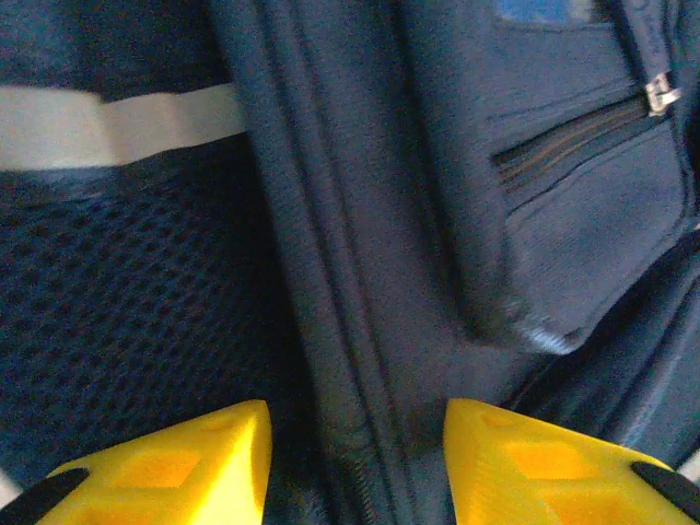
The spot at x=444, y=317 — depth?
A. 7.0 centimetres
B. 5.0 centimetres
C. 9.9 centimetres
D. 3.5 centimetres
C
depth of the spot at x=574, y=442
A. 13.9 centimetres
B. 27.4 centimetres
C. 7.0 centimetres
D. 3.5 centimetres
C
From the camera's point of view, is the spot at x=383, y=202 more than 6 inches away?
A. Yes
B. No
B
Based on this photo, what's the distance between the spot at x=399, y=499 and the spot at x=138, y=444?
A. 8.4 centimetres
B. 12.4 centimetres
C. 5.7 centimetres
C
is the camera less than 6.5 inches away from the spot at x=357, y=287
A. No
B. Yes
B
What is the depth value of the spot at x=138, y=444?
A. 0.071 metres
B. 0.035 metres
A
